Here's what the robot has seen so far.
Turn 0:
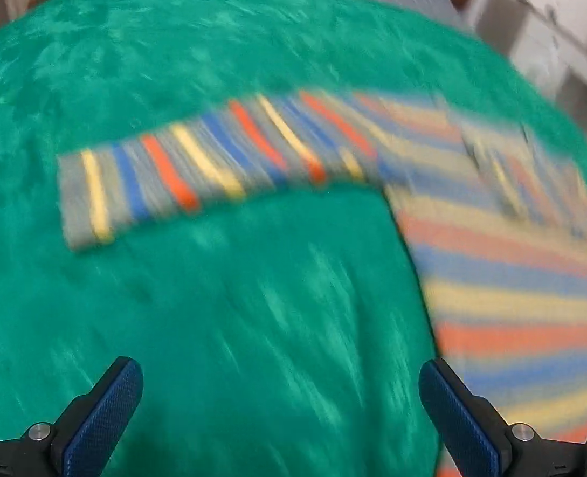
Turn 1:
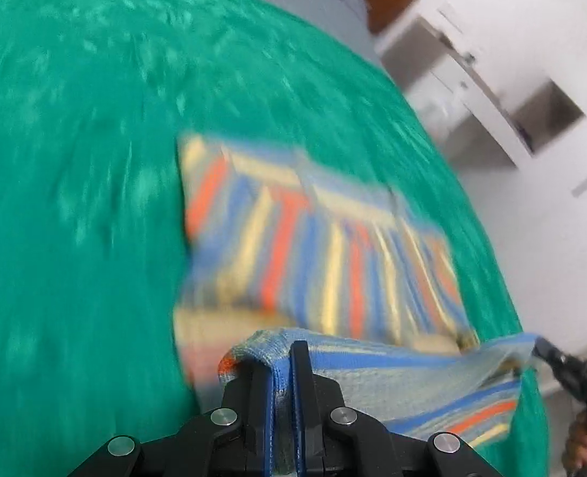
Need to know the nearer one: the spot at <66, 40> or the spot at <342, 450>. the spot at <342, 450>
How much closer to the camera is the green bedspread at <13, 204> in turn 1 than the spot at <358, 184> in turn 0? 10.2 cm
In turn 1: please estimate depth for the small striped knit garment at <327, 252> 29.1 cm
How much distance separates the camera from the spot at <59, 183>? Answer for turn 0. 20.4 cm
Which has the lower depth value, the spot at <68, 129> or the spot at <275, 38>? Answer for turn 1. the spot at <68, 129>
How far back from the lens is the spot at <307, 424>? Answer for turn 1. 7.2 cm
